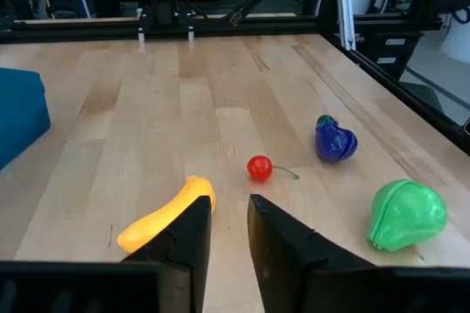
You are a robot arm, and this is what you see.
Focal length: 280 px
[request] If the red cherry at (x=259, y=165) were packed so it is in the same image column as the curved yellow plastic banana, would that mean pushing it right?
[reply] No
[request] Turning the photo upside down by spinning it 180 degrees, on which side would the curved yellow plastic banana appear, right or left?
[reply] Right
